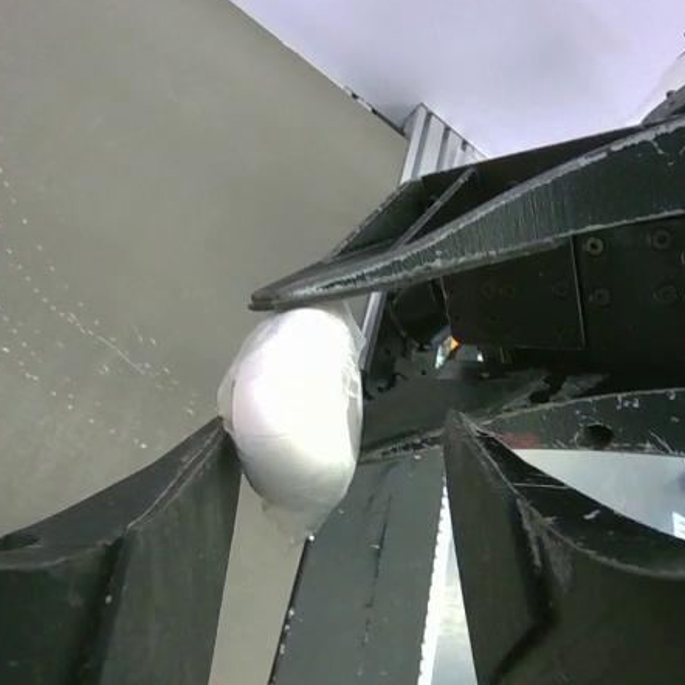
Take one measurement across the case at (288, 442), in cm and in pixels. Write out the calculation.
Real size: about 5.0 cm
Endpoints: (287, 532), (291, 310)
Size in pixels = sqrt((291 - 287)^2 + (532 - 310)^2) = 222 px
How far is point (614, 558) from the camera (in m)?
0.07
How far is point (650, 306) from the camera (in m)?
0.16
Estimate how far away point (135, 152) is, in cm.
47.6
